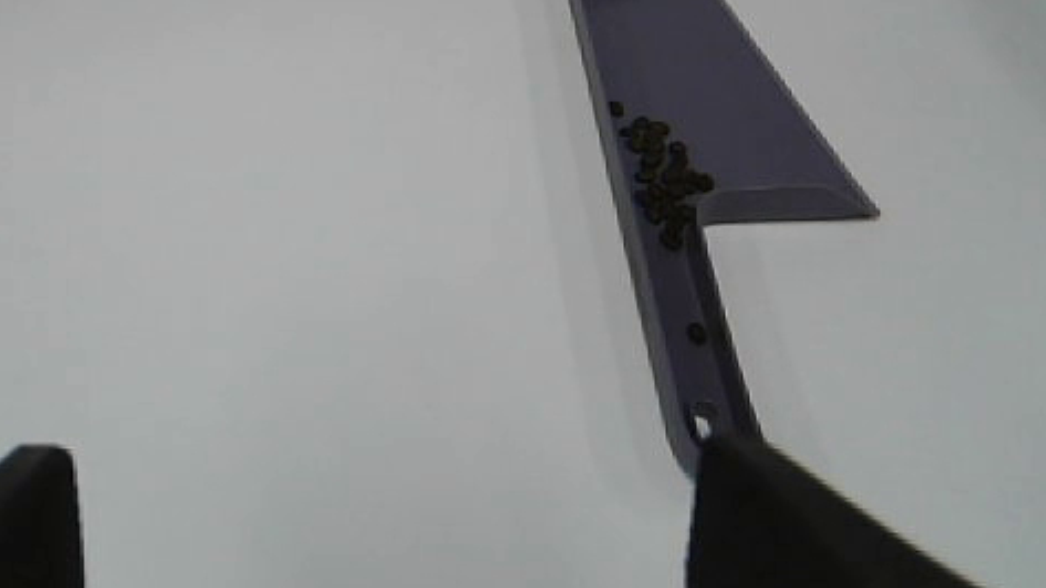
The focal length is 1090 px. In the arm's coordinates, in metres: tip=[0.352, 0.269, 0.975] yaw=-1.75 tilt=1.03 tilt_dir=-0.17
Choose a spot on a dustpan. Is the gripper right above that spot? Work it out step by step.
Dustpan: at (719, 124)
Going straight down, the gripper lands: below the image
Offset right in the image ~ 0.159 m
Offset up in the image ~ 0.295 m
Image right, in the arm's axes = (cos(yaw), sin(yaw)) = (cos(-1.75), sin(-1.75)) = (-0.178, -0.984)
Image up, in the arm's axes = (-sin(yaw), cos(yaw)) = (0.984, -0.178)
Move = offset right * image right + offset up * image up = 0.159 * (-0.178, -0.984) + 0.295 * (0.984, -0.178) = (0.262, -0.209) m
New position = tip + move = (0.352, 0.269) + (0.262, -0.209) = (0.614, 0.060) m
Length of the move = sqrt(0.262**2 + (-0.209)**2) = 0.335 m
Lined up (within 0.02 m)? 0.335 >= 0.02, so no
